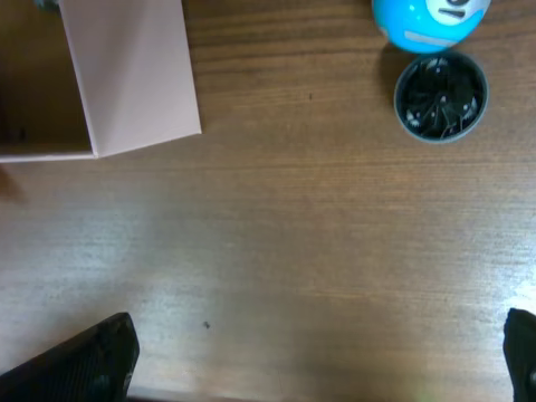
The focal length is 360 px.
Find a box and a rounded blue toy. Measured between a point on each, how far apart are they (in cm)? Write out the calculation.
Box: pixel (106, 107), depth ≈ 18.7 cm
Rounded blue toy: pixel (423, 26), depth ≈ 17.5 cm
Gap in the image plane ≈ 16.5 cm
Depth gap = 18.7 − 17.5 = 1.2 cm
Straight-line distance = √(gap in the image plane² + depth gap²) = √(16.5² + 1.2²) = 16.5 cm
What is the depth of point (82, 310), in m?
0.36
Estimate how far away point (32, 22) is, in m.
0.28
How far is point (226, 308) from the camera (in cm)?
32.1
